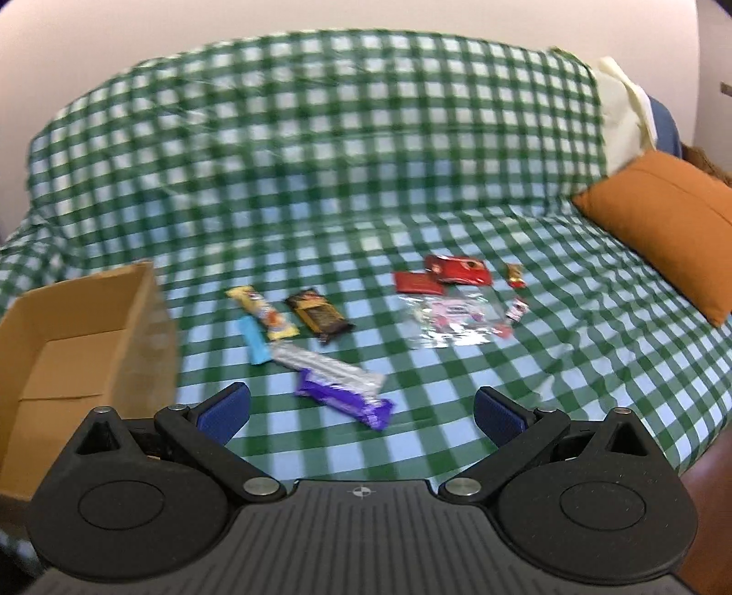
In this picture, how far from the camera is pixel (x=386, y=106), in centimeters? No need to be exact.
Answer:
Around 60 cm.
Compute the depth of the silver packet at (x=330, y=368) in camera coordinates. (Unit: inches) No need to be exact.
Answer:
The depth is 16 in.
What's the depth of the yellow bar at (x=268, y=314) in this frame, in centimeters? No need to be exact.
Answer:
Roughly 47 cm from the viewpoint.
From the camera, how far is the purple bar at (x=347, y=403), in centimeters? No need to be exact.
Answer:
36 cm or so.
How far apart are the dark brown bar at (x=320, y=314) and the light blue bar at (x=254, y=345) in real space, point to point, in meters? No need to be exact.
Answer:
roughly 0.10 m
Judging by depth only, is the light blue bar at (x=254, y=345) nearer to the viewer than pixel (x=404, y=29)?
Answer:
yes
